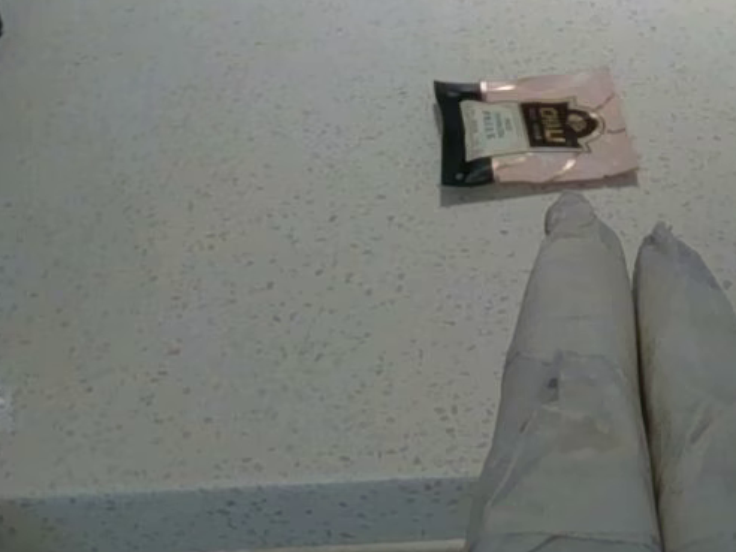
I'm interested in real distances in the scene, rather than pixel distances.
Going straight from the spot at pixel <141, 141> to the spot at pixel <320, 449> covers 9 inches.
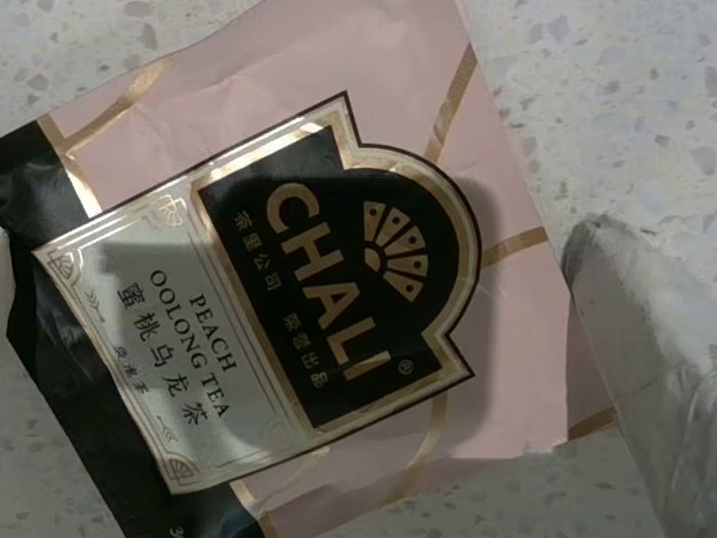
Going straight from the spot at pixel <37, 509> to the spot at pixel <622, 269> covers 4 inches.
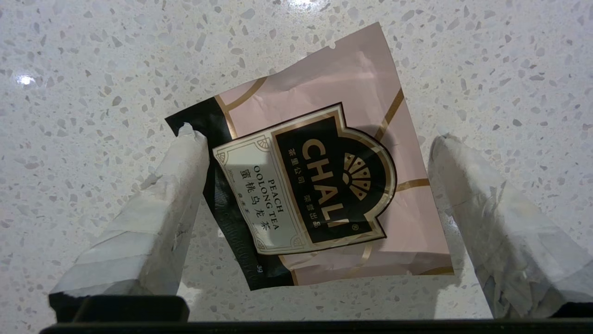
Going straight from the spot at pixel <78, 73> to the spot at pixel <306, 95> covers 3 inches.
